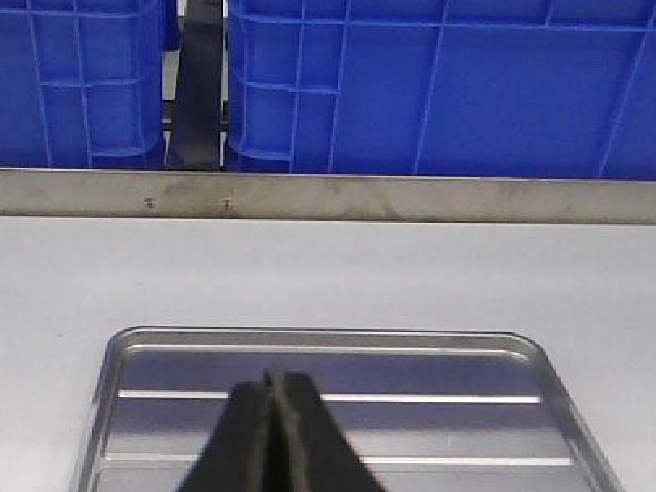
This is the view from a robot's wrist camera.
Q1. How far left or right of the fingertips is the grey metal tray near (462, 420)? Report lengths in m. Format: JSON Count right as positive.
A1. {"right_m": 0.097}

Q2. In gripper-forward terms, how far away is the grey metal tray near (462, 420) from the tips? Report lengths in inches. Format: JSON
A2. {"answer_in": 9.5}

